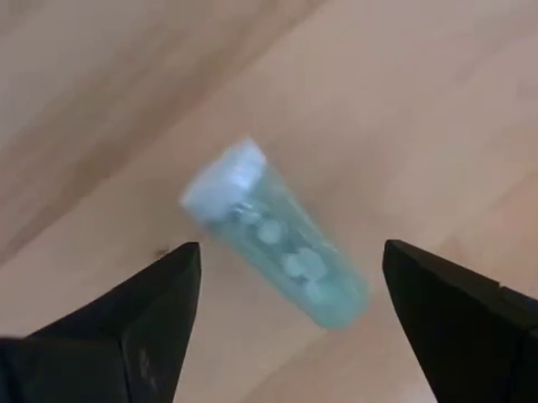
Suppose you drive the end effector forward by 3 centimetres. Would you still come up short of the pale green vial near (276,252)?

no

